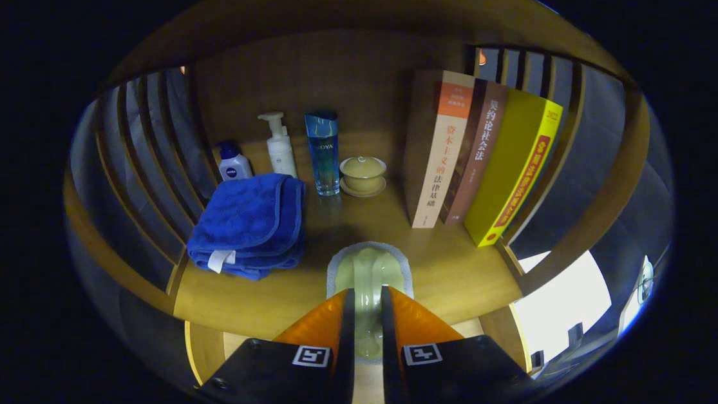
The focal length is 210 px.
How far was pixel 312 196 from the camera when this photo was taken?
1.333 feet

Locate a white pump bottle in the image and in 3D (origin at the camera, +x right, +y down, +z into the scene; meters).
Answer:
(281, 145), at (-0.136, -0.114, 0.339)

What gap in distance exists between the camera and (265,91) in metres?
0.295

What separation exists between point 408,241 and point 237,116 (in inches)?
15.60

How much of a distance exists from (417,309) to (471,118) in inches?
10.03

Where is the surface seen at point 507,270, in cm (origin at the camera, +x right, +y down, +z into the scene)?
(23.2, 12.1, 25.5)

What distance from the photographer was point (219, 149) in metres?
0.357

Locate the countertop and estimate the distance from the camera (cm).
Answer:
(449,277), 25.8 cm

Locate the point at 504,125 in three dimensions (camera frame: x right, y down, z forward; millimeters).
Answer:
(188, -116, 209)

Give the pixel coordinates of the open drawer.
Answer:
(236, 345)

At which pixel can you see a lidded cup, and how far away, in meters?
[362, 176], 0.357 meters

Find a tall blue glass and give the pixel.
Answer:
[324, 151]

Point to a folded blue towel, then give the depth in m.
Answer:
[246, 225], 0.250 m

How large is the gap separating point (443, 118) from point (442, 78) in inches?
2.24

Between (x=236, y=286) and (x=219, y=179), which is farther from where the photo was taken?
(x=219, y=179)

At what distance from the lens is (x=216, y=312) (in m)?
0.200

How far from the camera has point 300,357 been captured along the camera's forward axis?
0.054 metres

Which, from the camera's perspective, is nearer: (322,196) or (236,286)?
(236,286)

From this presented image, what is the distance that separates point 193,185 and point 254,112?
0.626 feet

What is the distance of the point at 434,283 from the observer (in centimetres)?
25.2

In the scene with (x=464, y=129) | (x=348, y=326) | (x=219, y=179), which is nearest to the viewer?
(x=348, y=326)

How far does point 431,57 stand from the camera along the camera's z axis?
274mm

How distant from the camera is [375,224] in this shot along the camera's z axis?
34.6cm
